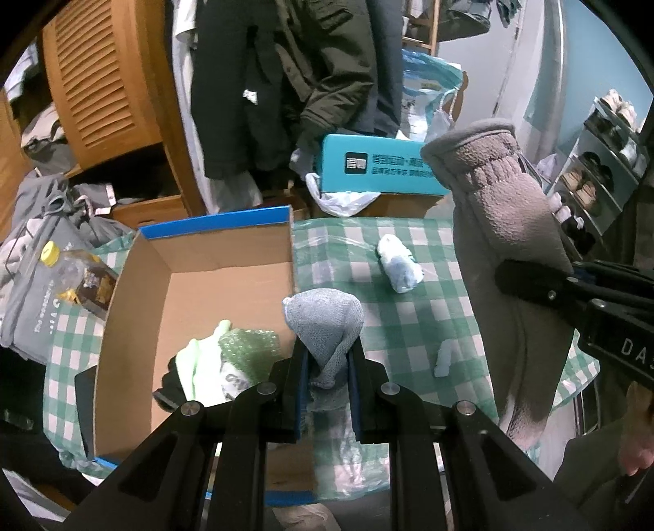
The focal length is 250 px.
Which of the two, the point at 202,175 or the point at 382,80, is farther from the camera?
the point at 202,175

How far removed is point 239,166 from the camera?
0.53 m

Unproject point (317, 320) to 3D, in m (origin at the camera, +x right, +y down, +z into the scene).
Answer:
(-0.003, 0.020, 0.108)

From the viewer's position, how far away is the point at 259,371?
0.804 ft

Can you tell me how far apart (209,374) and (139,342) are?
11.5 cm

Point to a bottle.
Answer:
(73, 273)

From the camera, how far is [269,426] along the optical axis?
0.06 meters

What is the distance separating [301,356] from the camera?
9.6 cm

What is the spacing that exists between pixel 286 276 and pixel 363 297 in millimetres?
116

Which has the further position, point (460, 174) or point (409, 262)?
point (409, 262)

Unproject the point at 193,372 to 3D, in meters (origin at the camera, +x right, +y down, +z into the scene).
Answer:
(-0.160, 0.118, 0.258)

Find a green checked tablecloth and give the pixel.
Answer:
[408,319]

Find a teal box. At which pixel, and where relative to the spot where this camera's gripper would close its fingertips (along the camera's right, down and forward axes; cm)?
(379, 169), offset (12.4, -27.6, 39.8)

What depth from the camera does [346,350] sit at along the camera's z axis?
10.3cm

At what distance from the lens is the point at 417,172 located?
542 millimetres

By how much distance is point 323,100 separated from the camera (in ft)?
1.41

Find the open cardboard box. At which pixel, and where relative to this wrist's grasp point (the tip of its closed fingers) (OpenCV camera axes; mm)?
(229, 281), offset (-146, -25, 230)

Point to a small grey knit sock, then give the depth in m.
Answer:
[324,322], 0.107 m

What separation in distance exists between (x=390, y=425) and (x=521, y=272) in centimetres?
9.6

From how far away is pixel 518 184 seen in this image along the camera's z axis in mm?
89

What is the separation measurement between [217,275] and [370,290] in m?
0.23

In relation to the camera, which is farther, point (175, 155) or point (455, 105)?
point (455, 105)
